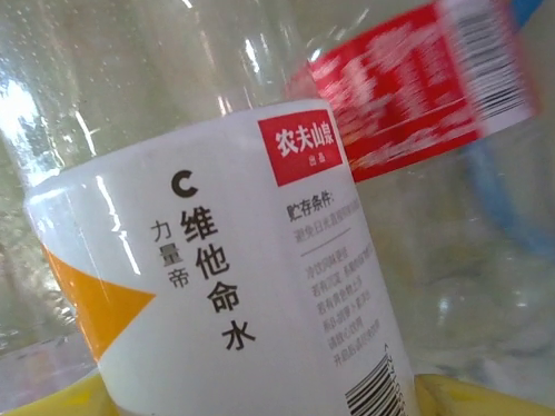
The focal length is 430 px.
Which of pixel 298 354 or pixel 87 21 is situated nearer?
pixel 298 354

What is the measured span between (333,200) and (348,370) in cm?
2.8

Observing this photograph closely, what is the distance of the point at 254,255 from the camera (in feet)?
0.212

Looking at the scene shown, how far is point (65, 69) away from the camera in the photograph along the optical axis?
0.495ft

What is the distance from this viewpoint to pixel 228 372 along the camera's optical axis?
0.211ft

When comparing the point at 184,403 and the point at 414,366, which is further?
the point at 414,366

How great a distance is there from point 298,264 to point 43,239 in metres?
0.043

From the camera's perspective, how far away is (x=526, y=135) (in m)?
0.155

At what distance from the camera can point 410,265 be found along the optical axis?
0.161 m

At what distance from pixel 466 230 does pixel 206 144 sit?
12.6 cm

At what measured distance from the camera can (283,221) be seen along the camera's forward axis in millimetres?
67

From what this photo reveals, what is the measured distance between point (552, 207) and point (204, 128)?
14.4 centimetres

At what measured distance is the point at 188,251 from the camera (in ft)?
0.207

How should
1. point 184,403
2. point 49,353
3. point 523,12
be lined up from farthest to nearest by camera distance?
point 49,353 > point 523,12 > point 184,403

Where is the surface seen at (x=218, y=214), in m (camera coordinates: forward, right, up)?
(0.063, -0.009, -0.001)

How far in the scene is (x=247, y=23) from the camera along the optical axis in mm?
148

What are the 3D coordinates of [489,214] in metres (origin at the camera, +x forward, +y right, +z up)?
(0.158, 0.077, -0.002)

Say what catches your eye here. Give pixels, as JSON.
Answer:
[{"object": "white-labelled clear bottle", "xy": [229, 316]}]
